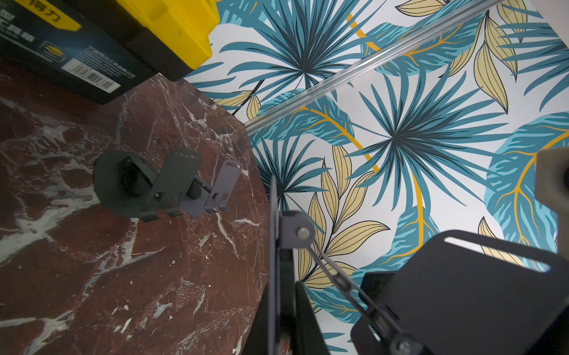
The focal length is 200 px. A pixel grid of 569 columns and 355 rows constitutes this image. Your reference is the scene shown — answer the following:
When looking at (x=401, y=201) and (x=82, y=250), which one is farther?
(x=401, y=201)

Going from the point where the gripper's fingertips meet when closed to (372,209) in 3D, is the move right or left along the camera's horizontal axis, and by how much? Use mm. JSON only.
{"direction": "right", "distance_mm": 283}

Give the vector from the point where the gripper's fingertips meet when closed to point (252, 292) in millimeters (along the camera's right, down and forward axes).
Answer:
(-65, 171, 314)

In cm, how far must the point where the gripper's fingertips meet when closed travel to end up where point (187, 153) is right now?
19.2

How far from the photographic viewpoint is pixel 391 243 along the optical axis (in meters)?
0.610

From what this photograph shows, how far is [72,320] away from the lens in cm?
16.3

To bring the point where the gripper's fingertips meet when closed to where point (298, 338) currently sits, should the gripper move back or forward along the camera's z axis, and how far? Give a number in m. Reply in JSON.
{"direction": "back", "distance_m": 0.029}

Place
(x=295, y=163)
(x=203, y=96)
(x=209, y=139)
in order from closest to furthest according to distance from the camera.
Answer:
1. (x=209, y=139)
2. (x=203, y=96)
3. (x=295, y=163)

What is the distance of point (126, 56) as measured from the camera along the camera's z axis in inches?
7.89

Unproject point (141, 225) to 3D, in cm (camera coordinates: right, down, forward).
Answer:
(-17.4, 5.6, 24.5)

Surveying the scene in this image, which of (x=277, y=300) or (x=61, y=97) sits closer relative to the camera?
(x=277, y=300)

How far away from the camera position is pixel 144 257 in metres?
0.234

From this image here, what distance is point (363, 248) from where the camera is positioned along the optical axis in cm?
63.0

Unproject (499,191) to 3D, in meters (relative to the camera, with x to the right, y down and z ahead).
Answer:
(0.592, 0.037, 0.546)

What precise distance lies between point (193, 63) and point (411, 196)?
0.648m

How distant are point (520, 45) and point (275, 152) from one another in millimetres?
776

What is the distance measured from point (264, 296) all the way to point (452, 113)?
2.511 feet

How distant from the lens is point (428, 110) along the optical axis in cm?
62.2

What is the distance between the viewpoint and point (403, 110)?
645mm

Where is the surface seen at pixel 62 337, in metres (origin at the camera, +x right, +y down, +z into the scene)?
(-0.172, 0.117, 0.155)

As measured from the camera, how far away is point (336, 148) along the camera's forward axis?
2.269ft

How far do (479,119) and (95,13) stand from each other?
0.832 meters

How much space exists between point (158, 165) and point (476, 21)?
3.097 ft

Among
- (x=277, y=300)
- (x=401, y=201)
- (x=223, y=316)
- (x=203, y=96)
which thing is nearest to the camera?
(x=277, y=300)

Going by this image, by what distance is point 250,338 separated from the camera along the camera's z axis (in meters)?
0.064

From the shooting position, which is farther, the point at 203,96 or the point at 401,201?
the point at 401,201

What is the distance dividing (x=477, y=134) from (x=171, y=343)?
2.708ft
